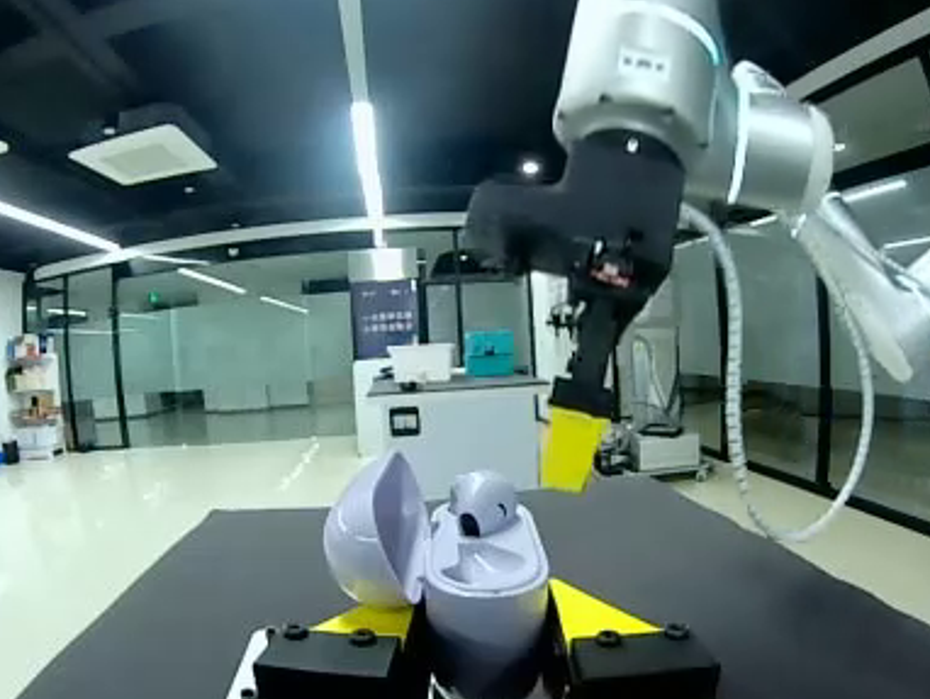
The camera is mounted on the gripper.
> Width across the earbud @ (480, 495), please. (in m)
0.015
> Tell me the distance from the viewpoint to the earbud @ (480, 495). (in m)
0.112
